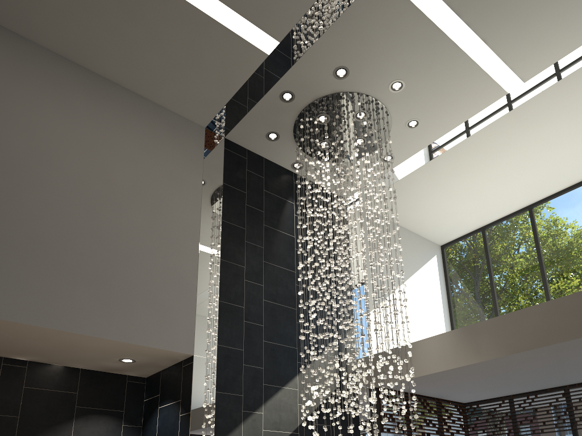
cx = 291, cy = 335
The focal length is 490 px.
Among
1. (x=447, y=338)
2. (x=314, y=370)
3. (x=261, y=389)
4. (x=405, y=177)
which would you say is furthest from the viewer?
(x=405, y=177)

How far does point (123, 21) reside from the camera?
5.04 metres

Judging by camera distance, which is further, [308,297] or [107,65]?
[308,297]

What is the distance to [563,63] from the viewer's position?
5.61 meters

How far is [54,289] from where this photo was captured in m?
4.70

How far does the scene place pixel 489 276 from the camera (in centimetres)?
865

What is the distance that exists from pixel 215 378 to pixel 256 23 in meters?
3.79

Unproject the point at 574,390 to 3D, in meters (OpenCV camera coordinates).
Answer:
(4.18, 0.81, 7.22)

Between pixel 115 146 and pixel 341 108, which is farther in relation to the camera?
pixel 341 108

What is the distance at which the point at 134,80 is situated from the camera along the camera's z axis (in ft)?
18.8

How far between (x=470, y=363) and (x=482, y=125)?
10.5 ft

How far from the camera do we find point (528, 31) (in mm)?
5215

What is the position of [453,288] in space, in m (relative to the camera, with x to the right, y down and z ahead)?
(3.06, -0.89, 9.22)

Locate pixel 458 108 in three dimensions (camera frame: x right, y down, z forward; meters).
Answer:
(2.13, -2.89, 6.22)

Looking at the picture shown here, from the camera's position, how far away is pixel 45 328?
15.0 ft

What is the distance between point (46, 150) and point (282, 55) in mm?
2727

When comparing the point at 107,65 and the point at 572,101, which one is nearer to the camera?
the point at 107,65

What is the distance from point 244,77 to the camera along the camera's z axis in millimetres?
5726

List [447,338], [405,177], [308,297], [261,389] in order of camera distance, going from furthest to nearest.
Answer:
[405,177]
[308,297]
[447,338]
[261,389]

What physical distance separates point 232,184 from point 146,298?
7.13 feet

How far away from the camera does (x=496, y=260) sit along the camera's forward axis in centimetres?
863

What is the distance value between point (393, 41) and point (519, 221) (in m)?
4.38

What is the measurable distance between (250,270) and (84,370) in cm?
239
